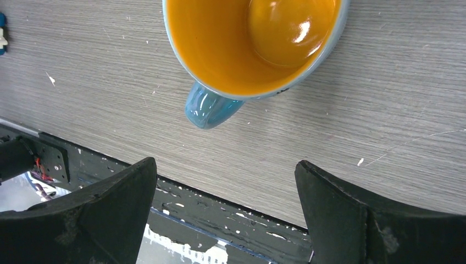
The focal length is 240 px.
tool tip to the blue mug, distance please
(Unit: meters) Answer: 0.085
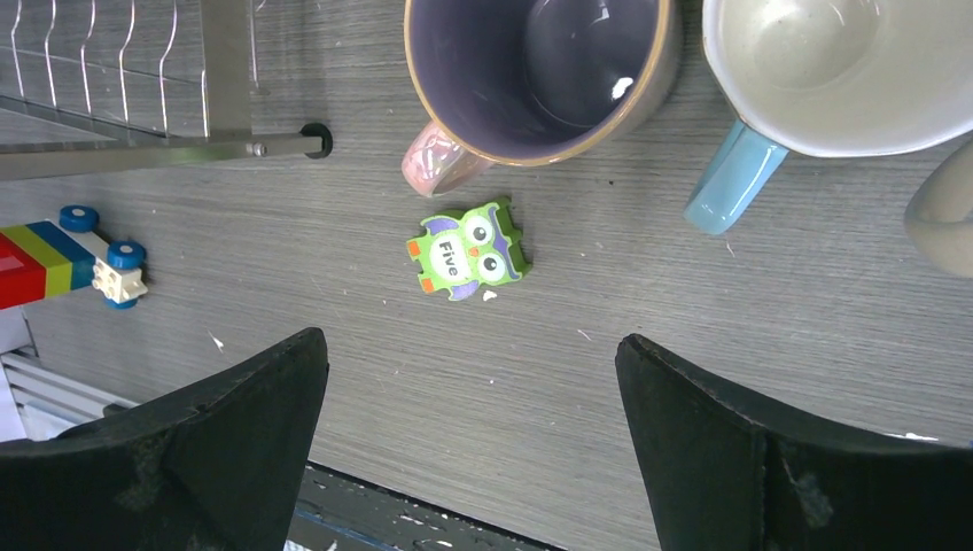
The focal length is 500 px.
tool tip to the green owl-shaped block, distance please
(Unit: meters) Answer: 0.154
